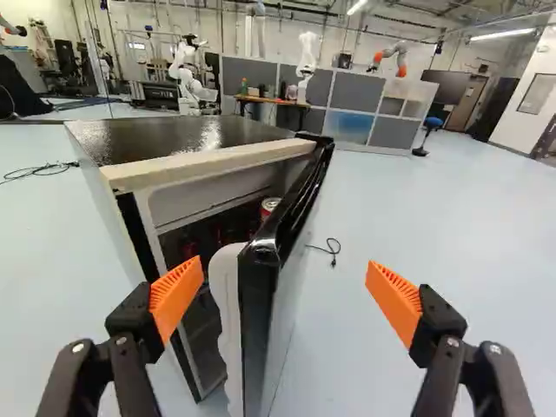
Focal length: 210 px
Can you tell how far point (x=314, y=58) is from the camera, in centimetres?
Approximately 249.7 centimetres.
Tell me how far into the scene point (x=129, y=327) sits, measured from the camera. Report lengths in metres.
It's about 0.105 metres away.
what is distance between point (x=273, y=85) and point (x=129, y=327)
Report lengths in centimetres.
Approximately 353.3 centimetres.
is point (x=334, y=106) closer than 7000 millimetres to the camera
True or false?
True.
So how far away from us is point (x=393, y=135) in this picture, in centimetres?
366.3 centimetres or so.
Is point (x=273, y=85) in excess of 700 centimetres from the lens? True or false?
False.
